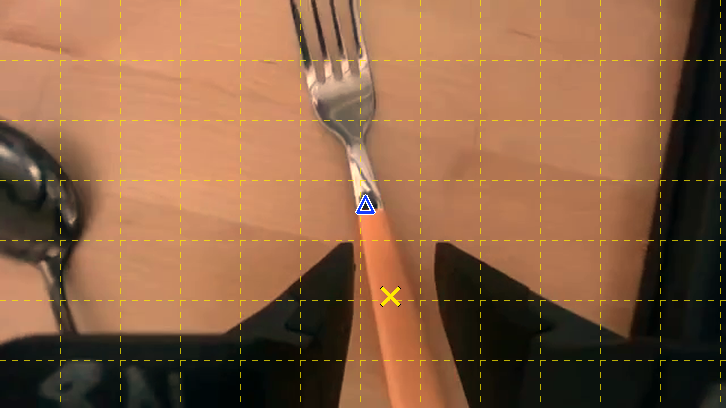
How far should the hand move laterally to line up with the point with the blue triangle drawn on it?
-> 0.9 cm to the left.
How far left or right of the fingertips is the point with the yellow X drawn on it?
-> 0.1 cm to the left.
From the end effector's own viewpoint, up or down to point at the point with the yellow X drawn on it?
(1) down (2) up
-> 1
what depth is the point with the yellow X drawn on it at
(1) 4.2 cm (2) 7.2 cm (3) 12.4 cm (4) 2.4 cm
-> 3
